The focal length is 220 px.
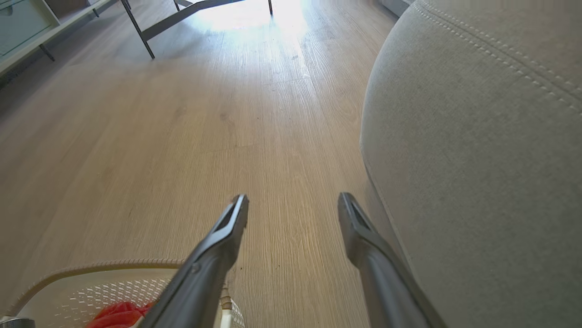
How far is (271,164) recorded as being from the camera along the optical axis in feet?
1.811

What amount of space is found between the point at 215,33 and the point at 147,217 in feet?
3.532

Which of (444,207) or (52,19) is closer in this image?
(444,207)

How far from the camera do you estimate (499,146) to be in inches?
5.33

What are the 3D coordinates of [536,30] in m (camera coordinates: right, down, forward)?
(0.151, -0.082, 0.129)

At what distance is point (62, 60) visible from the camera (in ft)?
4.331

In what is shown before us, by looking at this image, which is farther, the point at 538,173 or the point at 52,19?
the point at 52,19

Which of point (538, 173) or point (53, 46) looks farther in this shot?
point (53, 46)

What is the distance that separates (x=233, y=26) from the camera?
1.226 metres

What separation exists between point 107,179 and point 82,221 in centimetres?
12.3

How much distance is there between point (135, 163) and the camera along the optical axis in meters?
0.625

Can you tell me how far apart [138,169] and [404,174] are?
2.145ft

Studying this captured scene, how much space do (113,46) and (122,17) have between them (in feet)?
2.199

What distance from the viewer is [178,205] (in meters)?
0.510

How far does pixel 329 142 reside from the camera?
0.570 meters

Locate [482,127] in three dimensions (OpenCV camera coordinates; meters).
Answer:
(0.127, -0.024, 0.146)

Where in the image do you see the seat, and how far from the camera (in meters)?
(478,136), 0.149 meters

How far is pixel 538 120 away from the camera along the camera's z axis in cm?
11.6
